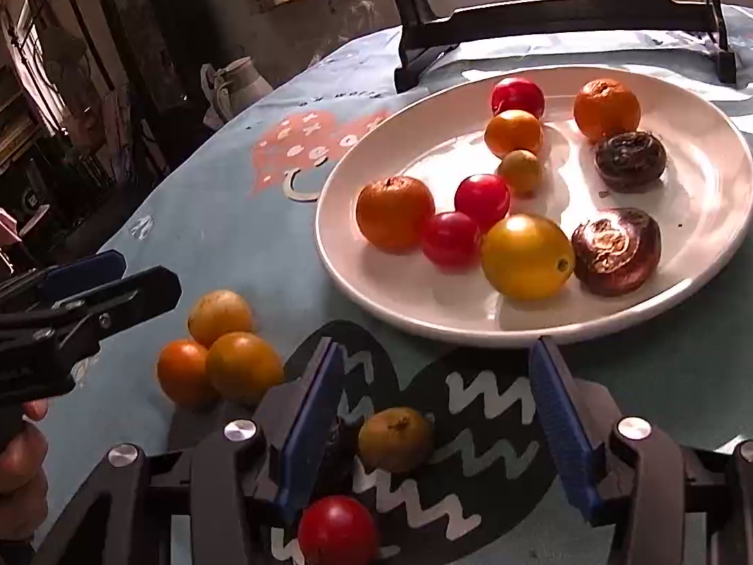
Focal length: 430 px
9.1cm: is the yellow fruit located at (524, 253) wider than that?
no
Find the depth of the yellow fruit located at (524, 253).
16.9cm
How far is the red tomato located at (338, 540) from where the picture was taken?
11.5cm
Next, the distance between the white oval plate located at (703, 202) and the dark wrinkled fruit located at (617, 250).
7.8cm
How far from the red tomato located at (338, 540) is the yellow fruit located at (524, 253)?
12.8cm
